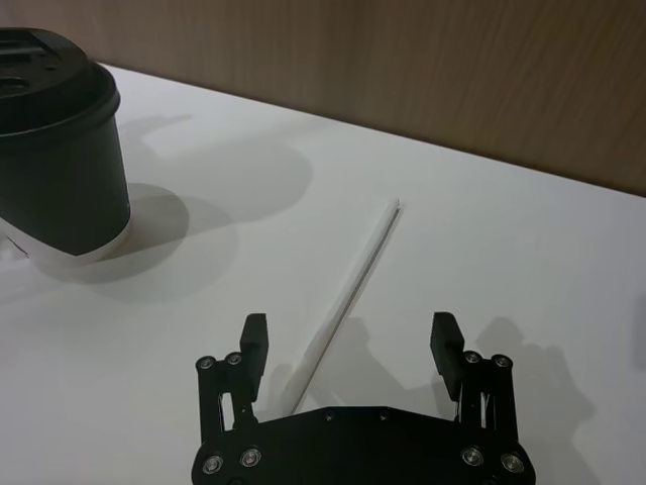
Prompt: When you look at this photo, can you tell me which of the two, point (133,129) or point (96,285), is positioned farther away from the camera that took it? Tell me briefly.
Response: Point (133,129) is more distant.

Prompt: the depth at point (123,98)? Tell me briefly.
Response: The camera is 36 cm from point (123,98).

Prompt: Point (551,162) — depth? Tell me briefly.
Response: It's about 33 cm away.

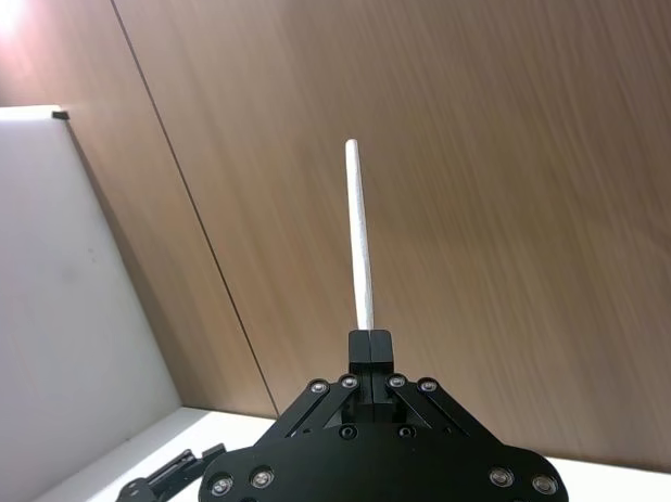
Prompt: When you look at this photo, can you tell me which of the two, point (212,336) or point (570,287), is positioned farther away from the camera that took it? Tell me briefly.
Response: Point (212,336) is more distant.

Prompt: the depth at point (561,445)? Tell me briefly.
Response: The camera is 35 cm from point (561,445).

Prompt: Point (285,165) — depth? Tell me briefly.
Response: It's about 42 cm away.

